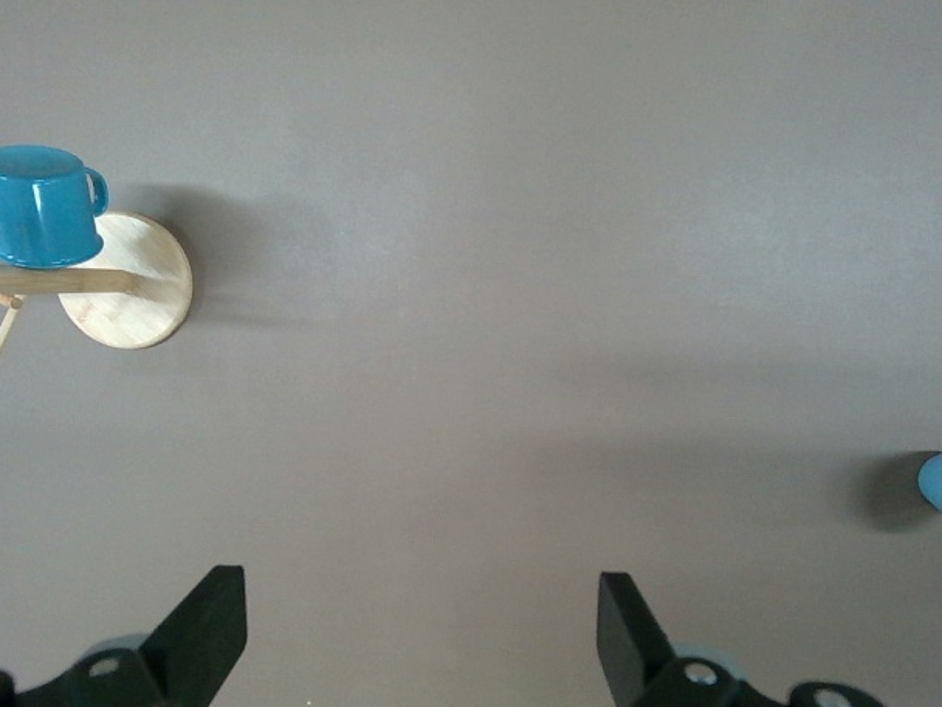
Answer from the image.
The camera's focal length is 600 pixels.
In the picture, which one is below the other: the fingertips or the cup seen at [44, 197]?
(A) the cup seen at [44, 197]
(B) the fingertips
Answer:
B
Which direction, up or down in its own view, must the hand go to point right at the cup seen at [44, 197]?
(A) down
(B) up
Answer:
B
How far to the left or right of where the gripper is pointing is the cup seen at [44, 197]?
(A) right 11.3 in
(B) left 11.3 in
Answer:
B
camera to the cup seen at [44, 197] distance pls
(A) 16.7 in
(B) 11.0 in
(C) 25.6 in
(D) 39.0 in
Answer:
A
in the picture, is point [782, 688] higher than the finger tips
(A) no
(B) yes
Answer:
A
